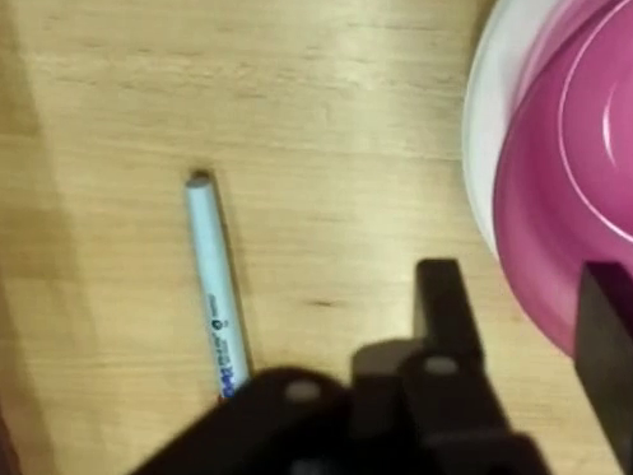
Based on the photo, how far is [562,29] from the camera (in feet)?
0.681

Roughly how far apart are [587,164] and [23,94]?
6.29 inches

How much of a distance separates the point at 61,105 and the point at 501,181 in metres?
0.130

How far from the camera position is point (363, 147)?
0.265 meters

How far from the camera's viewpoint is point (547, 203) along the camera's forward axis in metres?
0.242

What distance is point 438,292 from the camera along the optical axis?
0.151m

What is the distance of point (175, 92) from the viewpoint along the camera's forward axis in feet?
0.868

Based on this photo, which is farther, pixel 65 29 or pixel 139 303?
pixel 139 303

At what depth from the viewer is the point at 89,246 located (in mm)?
298

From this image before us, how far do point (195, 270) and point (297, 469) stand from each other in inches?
7.42

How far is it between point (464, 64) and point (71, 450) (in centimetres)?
20.6

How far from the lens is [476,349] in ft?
0.436

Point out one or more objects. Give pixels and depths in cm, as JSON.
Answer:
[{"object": "pen", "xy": [217, 282], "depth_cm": 28.7}]

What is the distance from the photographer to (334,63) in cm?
25.3

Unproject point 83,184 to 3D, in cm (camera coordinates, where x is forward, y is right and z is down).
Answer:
(28.6, -7.0, -1.6)

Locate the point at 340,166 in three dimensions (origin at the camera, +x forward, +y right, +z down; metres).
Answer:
(0.270, 0.007, -0.021)

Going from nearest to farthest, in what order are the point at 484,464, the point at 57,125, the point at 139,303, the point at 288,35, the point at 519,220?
the point at 484,464
the point at 519,220
the point at 288,35
the point at 57,125
the point at 139,303

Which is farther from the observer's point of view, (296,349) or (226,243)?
(296,349)
